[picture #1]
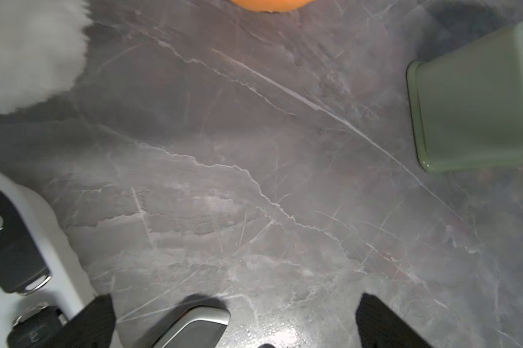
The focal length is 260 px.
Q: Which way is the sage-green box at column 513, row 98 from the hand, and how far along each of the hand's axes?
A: 24.5 cm to the right / 2.7 cm up / 17.1 cm forward
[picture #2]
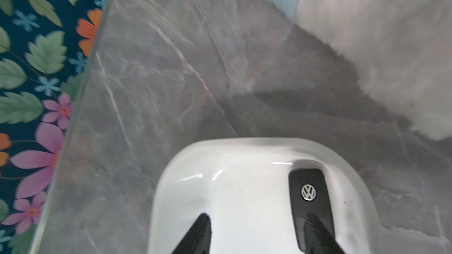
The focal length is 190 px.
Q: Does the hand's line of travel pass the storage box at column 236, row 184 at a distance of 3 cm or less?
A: nope
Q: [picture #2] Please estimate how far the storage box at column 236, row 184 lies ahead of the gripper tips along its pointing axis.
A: 7.9 cm
